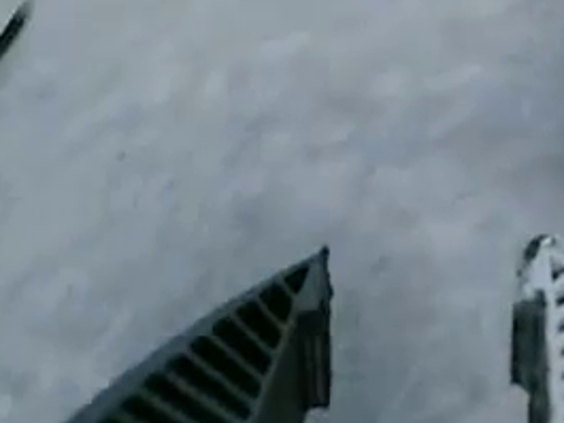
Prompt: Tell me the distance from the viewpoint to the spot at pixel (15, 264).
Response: about 0.37 meters

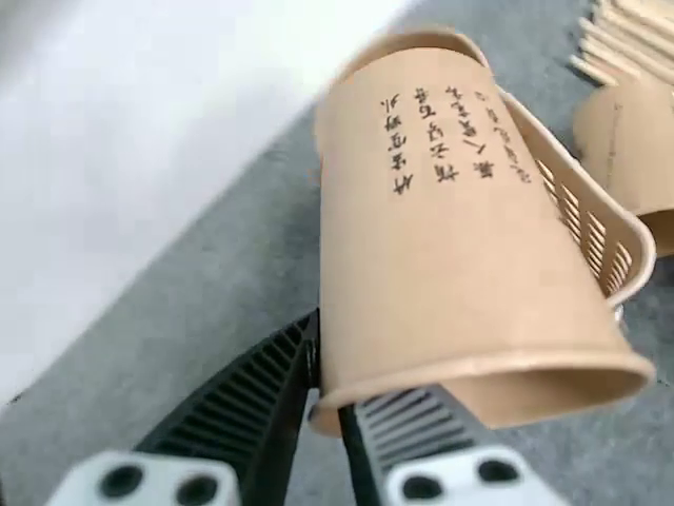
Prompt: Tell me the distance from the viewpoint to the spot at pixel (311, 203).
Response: about 0.40 meters

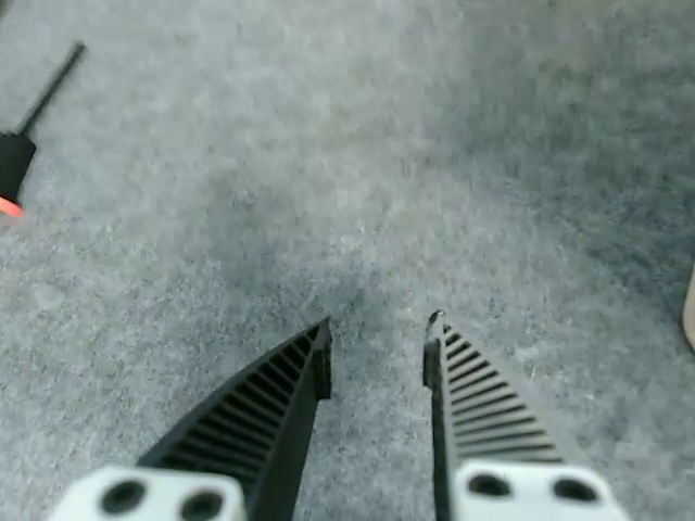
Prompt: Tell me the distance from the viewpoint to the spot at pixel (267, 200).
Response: about 0.23 meters

